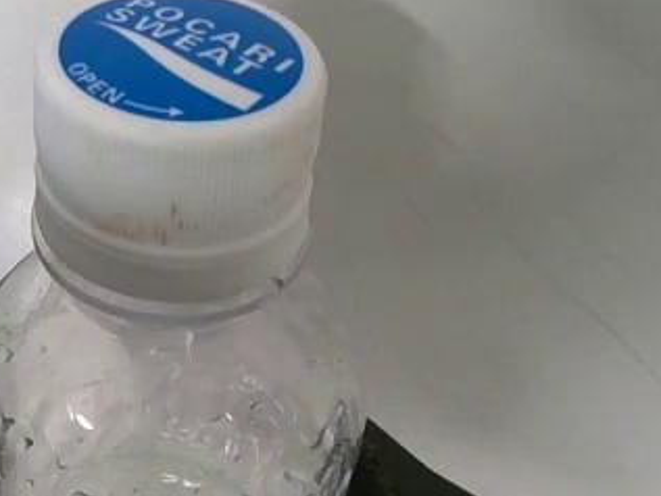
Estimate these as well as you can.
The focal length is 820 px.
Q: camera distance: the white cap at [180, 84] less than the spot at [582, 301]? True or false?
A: true
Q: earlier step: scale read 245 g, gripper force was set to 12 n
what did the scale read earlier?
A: 245 g
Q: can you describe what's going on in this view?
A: a clear bottle with a white screw cap fills the left side, seen close up from above. the cap has a round blue pocari sweat label and a few brownish marks on its side. behind it is a plain pale grey surface, with something dark poking in at the bottom.
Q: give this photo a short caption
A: close-up of a capped pocari sweat bottle against a pale grey surface.
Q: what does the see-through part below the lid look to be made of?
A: it looks like clear plastic.
